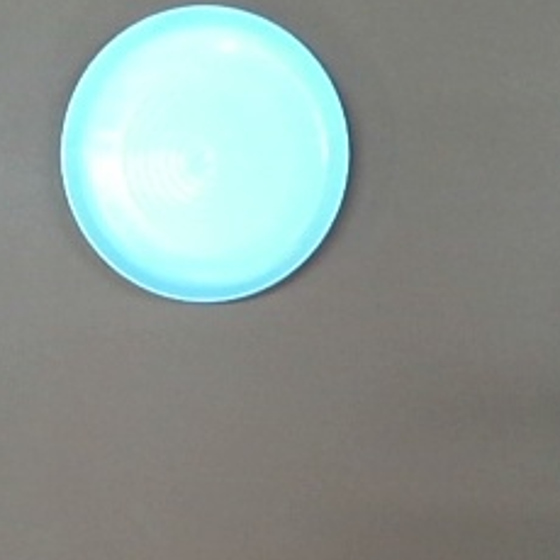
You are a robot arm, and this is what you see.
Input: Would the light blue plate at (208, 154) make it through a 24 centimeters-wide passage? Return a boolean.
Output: True
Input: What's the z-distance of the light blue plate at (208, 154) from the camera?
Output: Its depth is about 0.618 meters.
